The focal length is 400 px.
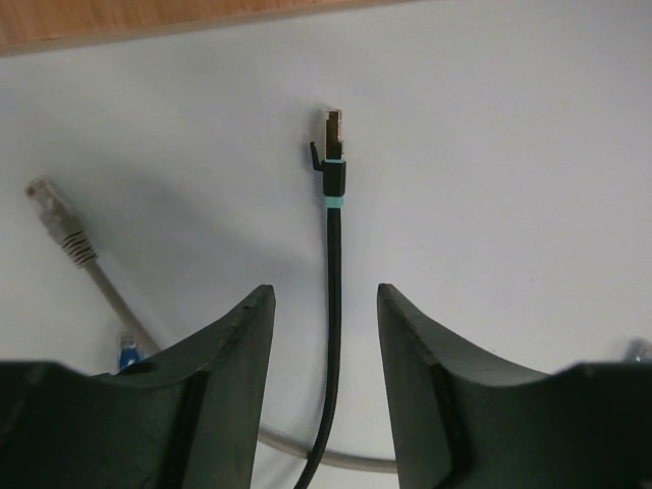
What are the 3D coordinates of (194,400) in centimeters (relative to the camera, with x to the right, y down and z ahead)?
(-2.1, 2.4, 6.2)

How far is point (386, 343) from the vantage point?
12.7cm

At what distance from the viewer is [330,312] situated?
204mm

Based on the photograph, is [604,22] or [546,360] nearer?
[604,22]

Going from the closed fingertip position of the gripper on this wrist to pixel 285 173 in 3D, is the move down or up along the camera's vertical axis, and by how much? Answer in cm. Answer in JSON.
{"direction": "up", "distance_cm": 5.2}

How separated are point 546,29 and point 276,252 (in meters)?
0.164

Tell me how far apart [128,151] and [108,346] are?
9.9 cm

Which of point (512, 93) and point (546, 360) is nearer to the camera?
point (512, 93)

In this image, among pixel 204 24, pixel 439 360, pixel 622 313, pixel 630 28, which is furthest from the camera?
pixel 622 313

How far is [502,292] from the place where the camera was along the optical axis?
0.212m

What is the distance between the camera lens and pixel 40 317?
19.4 centimetres

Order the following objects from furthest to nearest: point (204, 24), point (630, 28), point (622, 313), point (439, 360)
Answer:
point (622, 313), point (630, 28), point (204, 24), point (439, 360)

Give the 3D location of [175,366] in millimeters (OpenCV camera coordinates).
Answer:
(-30, 23, 76)

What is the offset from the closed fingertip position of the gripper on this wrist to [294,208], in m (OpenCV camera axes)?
(-0.015, -0.037, 0.043)

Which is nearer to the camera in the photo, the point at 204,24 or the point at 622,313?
the point at 204,24

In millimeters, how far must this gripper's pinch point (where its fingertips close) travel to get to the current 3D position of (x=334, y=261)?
49

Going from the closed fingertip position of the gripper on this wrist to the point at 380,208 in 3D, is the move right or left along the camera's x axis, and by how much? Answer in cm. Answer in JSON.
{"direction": "right", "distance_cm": 2.7}

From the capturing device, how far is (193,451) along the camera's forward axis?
6.5 cm

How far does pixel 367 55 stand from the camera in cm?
17.8

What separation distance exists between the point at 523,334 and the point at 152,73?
0.228 m

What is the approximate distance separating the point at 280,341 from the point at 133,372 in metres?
0.138

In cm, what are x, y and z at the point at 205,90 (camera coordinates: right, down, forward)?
(-5.5, -7.0, 17.6)

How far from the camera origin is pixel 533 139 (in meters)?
0.194

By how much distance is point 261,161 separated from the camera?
0.185 meters

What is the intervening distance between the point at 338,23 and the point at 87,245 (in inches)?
6.00

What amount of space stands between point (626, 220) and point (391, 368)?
174mm

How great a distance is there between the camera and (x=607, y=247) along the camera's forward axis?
21.1 cm
